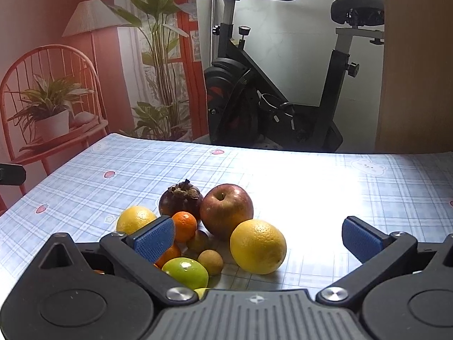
Operator: If a visual-servo error is the green fruit at column 184, row 270's pixel position minus the yellow fruit at column 257, row 246's, does the x part of that error point left or right?
Robot: left
Operator: To swap the yellow fruit at column 257, row 246 and the green fruit at column 184, row 270, which way should someone at the camera slide the yellow fruit at column 257, row 246, left or right?
Robot: left
